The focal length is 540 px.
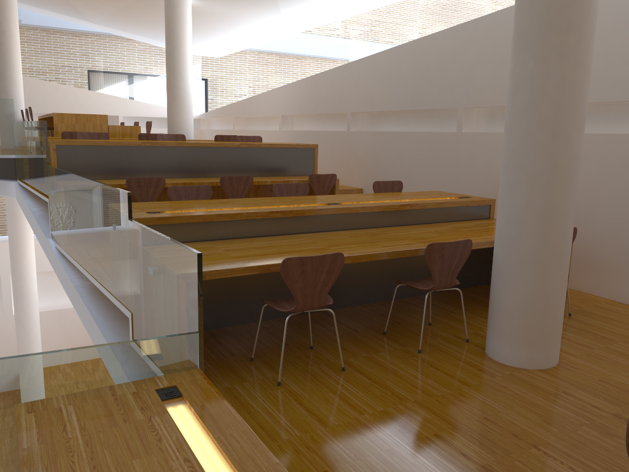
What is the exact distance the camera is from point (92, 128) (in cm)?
828

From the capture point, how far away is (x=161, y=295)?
2.93m

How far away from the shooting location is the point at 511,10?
5275 millimetres

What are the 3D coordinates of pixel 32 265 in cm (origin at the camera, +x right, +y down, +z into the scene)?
(-540, 57, 1042)

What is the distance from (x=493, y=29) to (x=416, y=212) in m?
2.33

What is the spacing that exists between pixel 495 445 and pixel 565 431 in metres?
0.39

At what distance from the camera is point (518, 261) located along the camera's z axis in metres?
3.11

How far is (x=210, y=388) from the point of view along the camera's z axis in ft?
7.67

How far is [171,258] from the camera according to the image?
108 inches

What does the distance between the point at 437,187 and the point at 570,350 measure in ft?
10.4

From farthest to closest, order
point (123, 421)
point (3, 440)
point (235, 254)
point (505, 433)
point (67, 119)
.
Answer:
point (67, 119) > point (235, 254) > point (505, 433) > point (3, 440) > point (123, 421)

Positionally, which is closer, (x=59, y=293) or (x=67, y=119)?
(x=67, y=119)

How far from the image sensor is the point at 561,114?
2.91 metres

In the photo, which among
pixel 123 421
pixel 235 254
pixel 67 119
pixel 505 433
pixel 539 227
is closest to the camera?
pixel 123 421

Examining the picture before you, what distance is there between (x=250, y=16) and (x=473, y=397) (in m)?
8.28

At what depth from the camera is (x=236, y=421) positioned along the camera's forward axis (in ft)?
6.82

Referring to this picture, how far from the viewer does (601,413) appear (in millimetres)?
2679

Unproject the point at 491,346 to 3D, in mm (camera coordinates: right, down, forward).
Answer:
(1078, 673, 3324)

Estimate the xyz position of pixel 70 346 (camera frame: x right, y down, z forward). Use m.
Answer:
(-5.71, 2.59, 12.78)

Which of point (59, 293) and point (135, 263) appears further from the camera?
point (59, 293)

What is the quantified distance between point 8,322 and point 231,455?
12.1 metres

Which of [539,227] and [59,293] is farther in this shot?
[59,293]

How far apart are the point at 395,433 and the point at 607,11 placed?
3958mm
